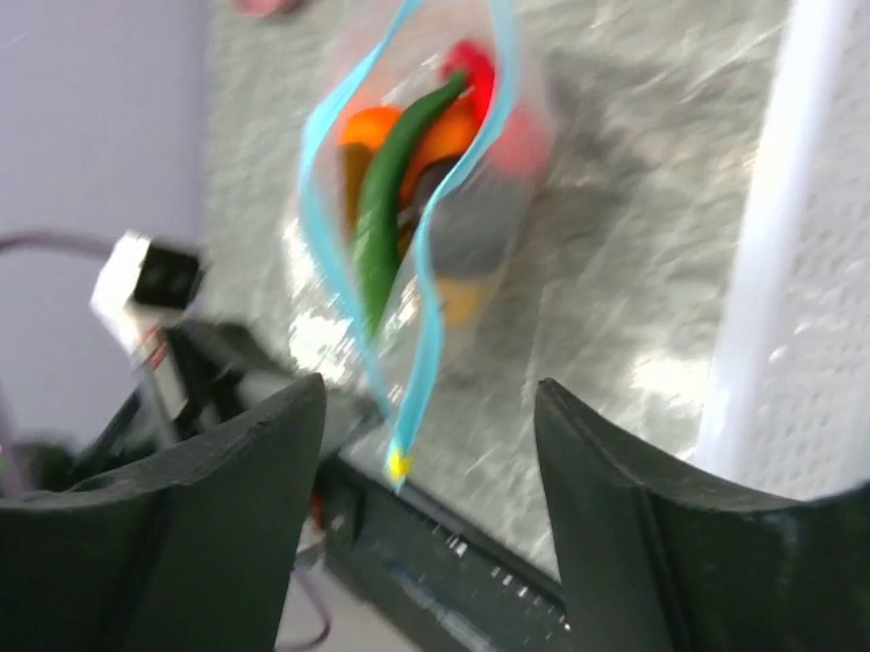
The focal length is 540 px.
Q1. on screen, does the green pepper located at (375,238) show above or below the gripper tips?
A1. Above.

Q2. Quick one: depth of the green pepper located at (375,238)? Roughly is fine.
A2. Approximately 267 millimeters.

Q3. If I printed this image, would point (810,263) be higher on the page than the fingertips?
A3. Yes.

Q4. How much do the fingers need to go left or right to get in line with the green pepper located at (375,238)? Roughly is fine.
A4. 31 millimeters to the left.

